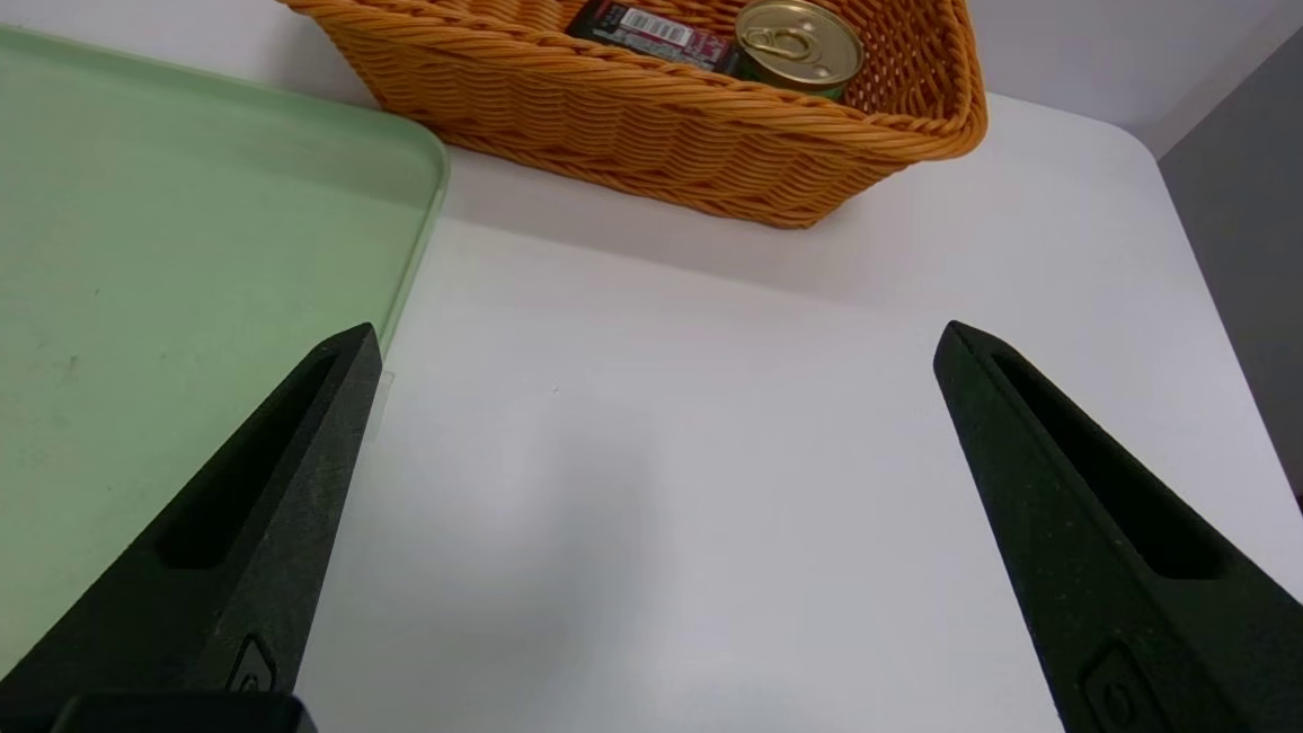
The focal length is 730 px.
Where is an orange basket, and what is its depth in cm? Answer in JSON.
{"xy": [728, 146], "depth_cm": 30.5}
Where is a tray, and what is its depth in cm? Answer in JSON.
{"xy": [148, 219], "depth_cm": 30.1}
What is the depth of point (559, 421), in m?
0.28
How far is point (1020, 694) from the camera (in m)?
0.26
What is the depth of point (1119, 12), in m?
0.41
